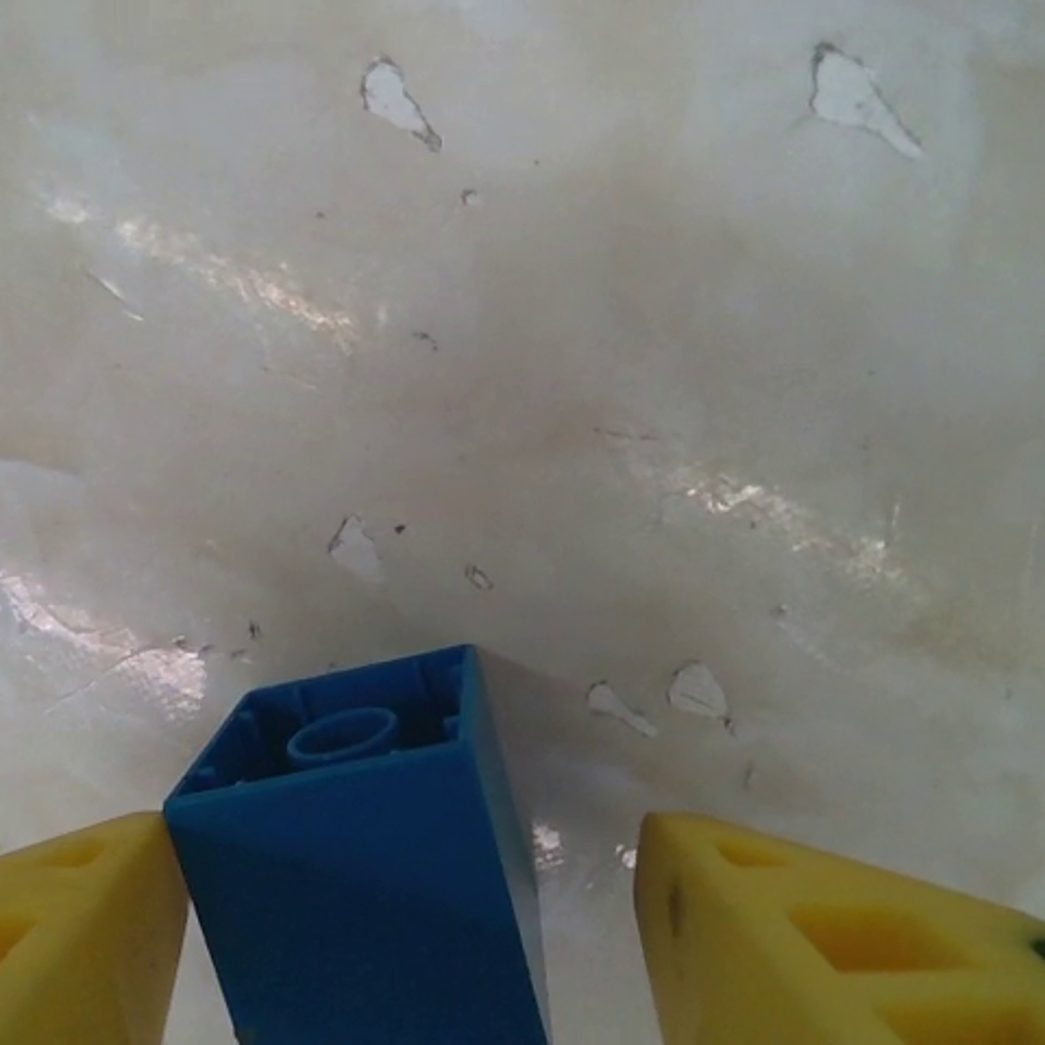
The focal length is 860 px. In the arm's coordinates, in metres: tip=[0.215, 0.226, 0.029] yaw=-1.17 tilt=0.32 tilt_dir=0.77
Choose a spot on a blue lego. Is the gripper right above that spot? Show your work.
Blue lego: at (364, 871)
Going straight down, the gripper lands at: (413, 855)
Offset right in the picture: about -0.004 m
Offset up in the picture: about 0.004 m
Picture right, in the arm's axes = (cos(yaw), sin(yaw)) = (cos(-1.17), sin(-1.17)) = (0.390, -0.921)
Picture up, in the arm's axes = (-sin(yaw), cos(yaw)) = (0.921, 0.390)
Move = offset right * picture right + offset up * picture up = -0.004 * (0.390, -0.921) + 0.004 * (0.921, 0.390) = (0.002, 0.005) m
Goal = tip + move = (0.215, 0.226) + (0.002, 0.005) = (0.217, 0.231) m
Length of the move = sqrt(0.002^2 + 0.005^2) = 0.005 m
Lined up (within 0.02 m)? 0.005 < 0.02, so yes
